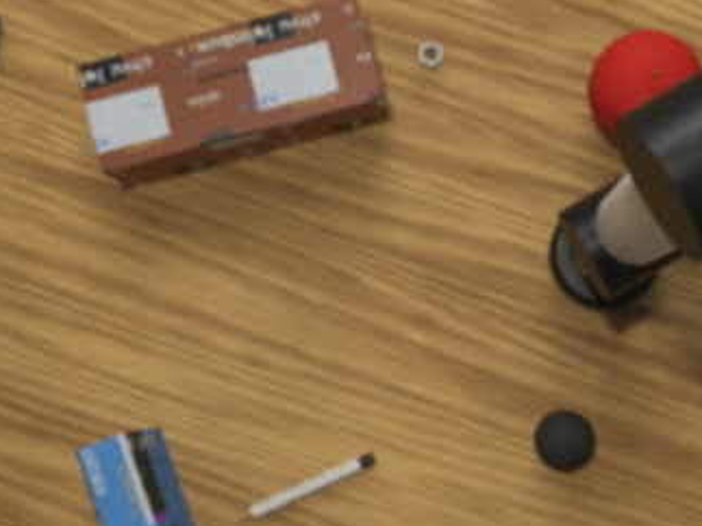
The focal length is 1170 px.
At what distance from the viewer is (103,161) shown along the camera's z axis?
810 millimetres

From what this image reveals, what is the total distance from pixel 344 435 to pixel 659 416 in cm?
22.6

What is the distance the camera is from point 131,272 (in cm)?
87.0

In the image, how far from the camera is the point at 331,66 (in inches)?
31.48

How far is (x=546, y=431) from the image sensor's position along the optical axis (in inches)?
31.10

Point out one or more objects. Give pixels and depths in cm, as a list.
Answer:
- ball (563, 440): 78.2 cm
- pencil (309, 487): 83.2 cm

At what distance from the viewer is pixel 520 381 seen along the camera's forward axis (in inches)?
32.74

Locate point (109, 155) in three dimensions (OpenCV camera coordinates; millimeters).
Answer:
(-160, -71, 810)

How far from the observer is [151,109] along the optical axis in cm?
81.0

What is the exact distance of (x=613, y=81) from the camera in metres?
0.78

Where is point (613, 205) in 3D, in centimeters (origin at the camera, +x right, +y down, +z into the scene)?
(13.0, -2.9, 57.2)

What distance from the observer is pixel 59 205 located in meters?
0.88
